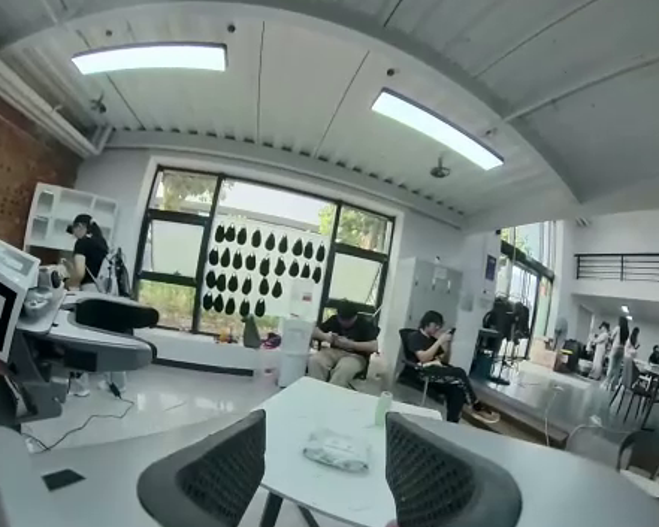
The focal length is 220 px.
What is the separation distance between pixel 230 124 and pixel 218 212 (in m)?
1.148

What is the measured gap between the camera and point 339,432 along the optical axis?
0.624 meters

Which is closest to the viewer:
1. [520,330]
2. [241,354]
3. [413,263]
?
[241,354]

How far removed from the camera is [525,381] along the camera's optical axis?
2829 millimetres

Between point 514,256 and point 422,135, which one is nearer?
point 422,135

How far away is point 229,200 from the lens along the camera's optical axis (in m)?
2.974

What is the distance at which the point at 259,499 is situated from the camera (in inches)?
30.80

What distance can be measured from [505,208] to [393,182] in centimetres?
166.1

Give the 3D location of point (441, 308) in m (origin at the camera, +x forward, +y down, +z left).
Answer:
(2.882, 0.580, -1.552)

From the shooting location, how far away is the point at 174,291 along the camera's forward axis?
2.671 m

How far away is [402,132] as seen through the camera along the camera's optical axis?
210.2 cm

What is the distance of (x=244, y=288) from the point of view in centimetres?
292.0

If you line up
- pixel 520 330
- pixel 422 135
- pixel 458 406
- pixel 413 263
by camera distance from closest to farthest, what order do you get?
1. pixel 458 406
2. pixel 422 135
3. pixel 413 263
4. pixel 520 330

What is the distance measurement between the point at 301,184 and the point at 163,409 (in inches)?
118.12

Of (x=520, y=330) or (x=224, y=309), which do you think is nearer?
(x=224, y=309)

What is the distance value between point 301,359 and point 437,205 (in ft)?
9.921

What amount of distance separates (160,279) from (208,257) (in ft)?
2.426

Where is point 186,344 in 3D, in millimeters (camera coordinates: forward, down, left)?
(2317, 919, 1742)

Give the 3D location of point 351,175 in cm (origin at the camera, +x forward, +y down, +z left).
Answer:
(299.1, -118.3, -29.6)

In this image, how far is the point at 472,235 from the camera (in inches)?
146.82

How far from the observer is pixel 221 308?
2.819 metres

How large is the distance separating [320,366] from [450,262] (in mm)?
2798

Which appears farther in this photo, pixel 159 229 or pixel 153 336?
pixel 159 229
